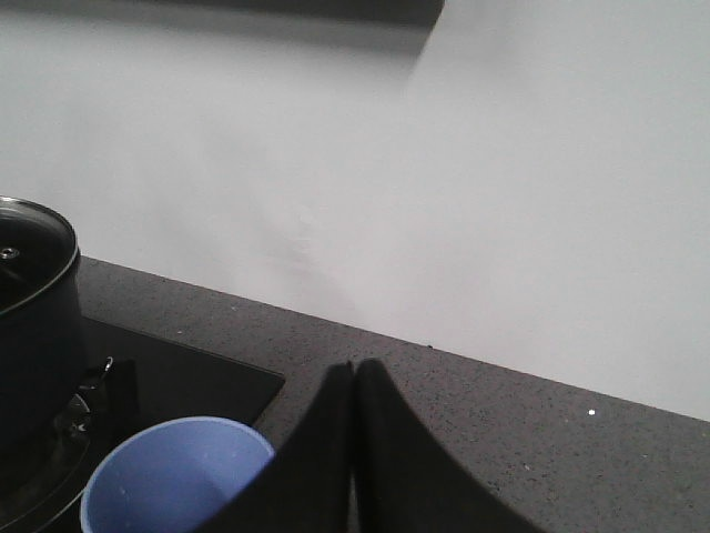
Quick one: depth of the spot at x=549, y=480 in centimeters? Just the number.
39.0
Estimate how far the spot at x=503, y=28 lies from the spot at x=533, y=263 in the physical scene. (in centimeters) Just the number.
19.0
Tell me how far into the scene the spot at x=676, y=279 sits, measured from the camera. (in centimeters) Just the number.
42.7
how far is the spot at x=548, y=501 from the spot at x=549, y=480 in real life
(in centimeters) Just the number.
1.9
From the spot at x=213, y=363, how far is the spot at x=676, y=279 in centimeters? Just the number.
38.7
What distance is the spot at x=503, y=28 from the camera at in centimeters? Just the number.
40.9
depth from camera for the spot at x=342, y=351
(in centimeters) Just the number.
51.2
